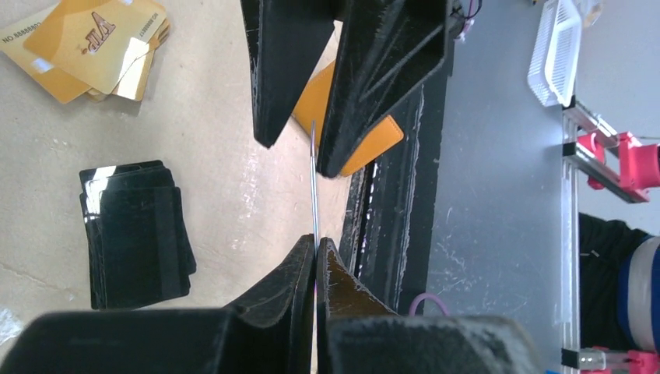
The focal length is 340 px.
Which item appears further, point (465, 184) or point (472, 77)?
point (472, 77)

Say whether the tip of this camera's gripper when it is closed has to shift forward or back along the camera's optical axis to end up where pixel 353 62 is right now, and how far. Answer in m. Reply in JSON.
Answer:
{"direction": "back", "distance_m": 0.029}

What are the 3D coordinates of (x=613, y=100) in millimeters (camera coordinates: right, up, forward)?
(1812, 584, 2151)

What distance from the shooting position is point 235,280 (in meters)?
0.300

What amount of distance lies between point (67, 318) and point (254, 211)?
289 millimetres

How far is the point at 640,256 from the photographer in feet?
2.867

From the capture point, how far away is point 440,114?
1.596 ft

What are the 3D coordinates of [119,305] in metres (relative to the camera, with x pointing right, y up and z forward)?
(-0.150, -0.080, 0.230)

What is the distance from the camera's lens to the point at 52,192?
23.4cm

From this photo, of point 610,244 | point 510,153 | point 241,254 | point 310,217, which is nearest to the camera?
point 241,254

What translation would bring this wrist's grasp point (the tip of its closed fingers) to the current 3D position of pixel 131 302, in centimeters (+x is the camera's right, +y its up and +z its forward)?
(-13.6, -5.5, 8.6)

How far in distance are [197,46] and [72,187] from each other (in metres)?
0.158

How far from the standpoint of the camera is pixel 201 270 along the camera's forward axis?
11.20 inches

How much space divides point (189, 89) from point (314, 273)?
244 mm

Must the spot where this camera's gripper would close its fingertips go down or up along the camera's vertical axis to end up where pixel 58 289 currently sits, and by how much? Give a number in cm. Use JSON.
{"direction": "down", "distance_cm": 4.5}

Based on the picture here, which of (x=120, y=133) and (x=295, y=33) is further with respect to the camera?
(x=120, y=133)

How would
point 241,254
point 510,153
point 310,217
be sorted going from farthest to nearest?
point 510,153
point 310,217
point 241,254

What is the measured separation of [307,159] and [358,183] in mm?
74

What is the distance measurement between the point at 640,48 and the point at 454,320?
2.962 meters

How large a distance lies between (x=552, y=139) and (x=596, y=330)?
0.531m

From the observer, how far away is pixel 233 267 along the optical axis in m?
0.300

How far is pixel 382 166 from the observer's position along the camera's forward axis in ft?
1.365

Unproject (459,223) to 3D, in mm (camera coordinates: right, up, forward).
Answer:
(181, -48, 485)

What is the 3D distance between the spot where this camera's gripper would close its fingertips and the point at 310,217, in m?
0.206

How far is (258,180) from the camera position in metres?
0.324

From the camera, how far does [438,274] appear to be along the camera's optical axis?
44.6cm

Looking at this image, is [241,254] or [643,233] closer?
[241,254]
